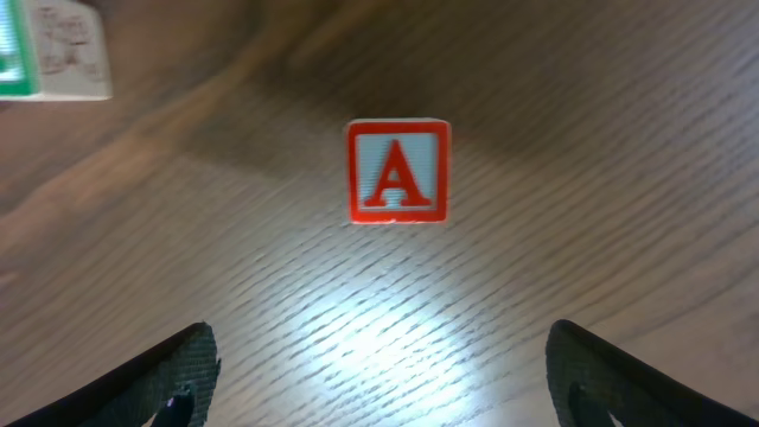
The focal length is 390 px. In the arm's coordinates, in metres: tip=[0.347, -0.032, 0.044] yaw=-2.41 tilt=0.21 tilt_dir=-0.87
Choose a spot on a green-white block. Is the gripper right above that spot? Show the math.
Green-white block: at (53, 59)
Going straight down, the gripper lands at: (375, 269)
Error right in the image ≈ -0.094 m
Error up in the image ≈ 0.074 m
Image right, in the arm's axes = (cos(yaw), sin(yaw)) = (cos(-2.41), sin(-2.41)) = (-0.744, -0.668)
Image up, in the arm's axes = (-sin(yaw), cos(yaw)) = (0.668, -0.744)
Move = error right × image right + error up × image up = -0.094 × (-0.744, -0.668) + 0.074 × (0.668, -0.744) = (0.119, 0.008) m
Target = tip + move = (0.347, -0.032) + (0.119, 0.008) = (0.466, -0.024) m
Distance to move = √(0.119² + 0.008²) = 0.119 m
Lined up (within 0.02 m)? 0.119 ≥ 0.02, so no
